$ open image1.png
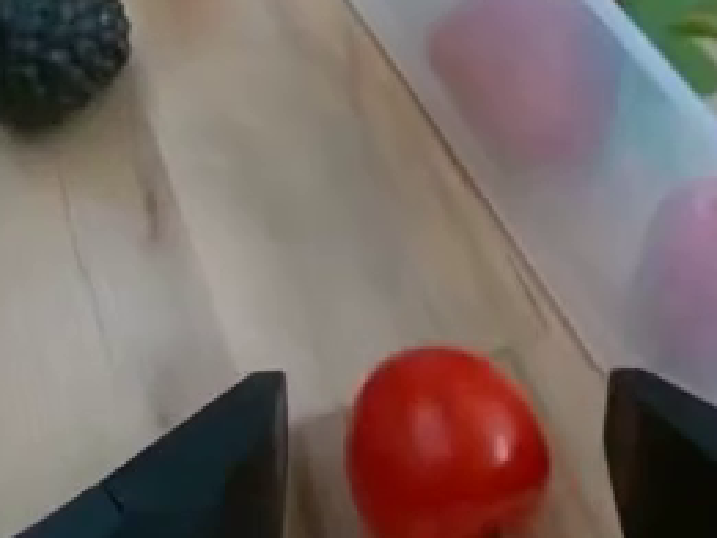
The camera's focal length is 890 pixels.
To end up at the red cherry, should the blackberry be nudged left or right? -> right
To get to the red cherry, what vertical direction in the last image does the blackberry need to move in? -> down
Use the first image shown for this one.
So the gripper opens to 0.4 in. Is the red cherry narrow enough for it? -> no
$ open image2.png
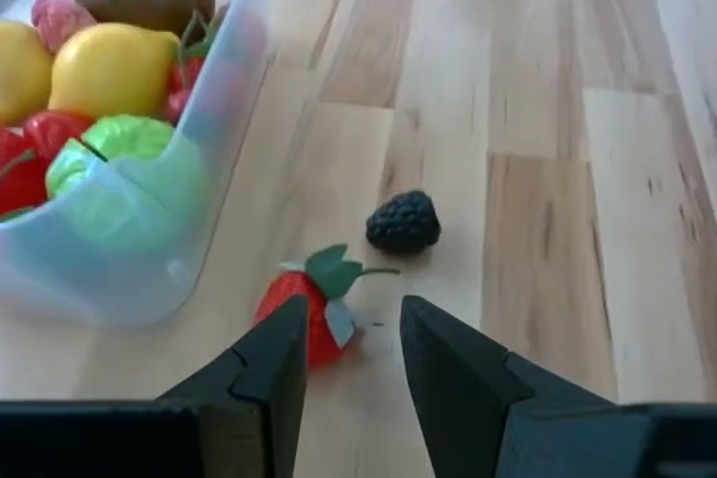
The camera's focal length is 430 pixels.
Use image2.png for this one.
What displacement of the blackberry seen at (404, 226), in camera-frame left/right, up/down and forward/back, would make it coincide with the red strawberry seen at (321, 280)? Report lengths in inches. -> 1.1 in left, then 0.7 in down, then 0.9 in back
